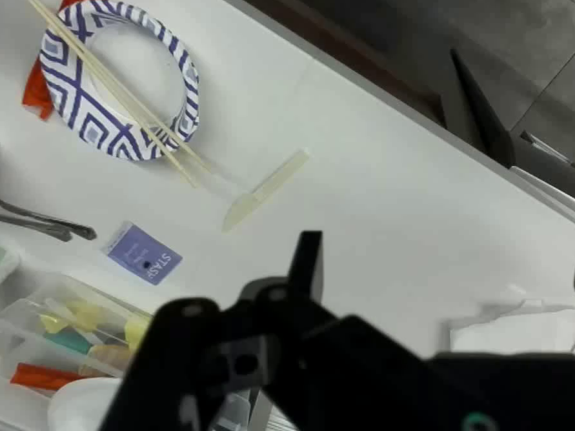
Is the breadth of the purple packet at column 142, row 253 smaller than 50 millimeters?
No

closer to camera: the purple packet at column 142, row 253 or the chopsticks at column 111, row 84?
The chopsticks

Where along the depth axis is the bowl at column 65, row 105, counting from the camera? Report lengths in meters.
0.457 meters

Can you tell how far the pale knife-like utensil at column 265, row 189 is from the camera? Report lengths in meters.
0.526 meters

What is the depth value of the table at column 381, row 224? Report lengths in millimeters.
538 millimeters

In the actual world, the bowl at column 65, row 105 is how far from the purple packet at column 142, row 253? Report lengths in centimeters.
20.0 centimeters

